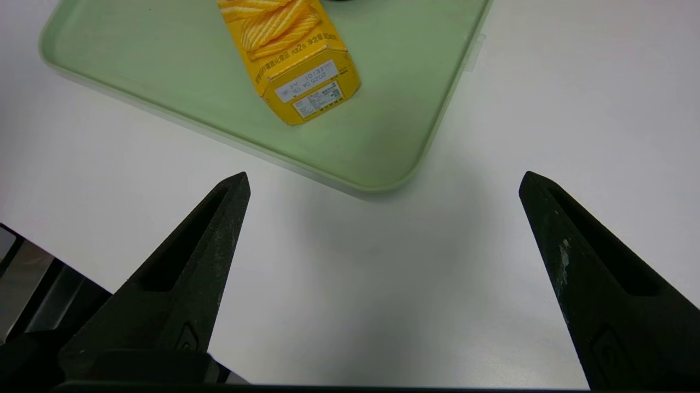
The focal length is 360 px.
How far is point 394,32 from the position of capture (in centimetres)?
26.3

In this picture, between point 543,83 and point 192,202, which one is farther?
point 192,202

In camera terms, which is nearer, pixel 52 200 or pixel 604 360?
pixel 604 360

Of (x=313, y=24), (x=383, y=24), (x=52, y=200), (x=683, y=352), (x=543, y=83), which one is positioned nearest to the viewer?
(x=683, y=352)

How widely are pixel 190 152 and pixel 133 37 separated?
13.5cm

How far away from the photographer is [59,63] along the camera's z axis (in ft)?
1.09

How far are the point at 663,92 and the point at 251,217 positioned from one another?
28.0 centimetres

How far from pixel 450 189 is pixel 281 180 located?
119 mm

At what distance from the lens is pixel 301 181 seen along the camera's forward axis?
0.837 ft

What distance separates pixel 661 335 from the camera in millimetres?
61

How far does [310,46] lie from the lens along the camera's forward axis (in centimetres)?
20.4

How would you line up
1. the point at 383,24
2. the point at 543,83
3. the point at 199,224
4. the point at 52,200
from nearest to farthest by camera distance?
the point at 199,224 → the point at 543,83 → the point at 383,24 → the point at 52,200

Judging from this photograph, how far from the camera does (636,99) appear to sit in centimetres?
21.9

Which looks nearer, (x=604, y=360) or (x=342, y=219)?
(x=604, y=360)

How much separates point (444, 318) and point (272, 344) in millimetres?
113

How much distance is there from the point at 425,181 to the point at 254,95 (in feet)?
0.49

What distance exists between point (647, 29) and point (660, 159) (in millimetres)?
89

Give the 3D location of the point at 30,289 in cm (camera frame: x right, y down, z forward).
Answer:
(-36.9, 10.4, 40.2)

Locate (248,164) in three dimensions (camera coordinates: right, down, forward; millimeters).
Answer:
(-79, -26, 268)

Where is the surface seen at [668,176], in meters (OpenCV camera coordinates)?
(0.185, -0.013, 0.206)

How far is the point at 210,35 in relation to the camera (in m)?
0.30

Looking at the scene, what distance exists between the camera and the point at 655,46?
22.4 cm

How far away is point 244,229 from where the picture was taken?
25.7 cm
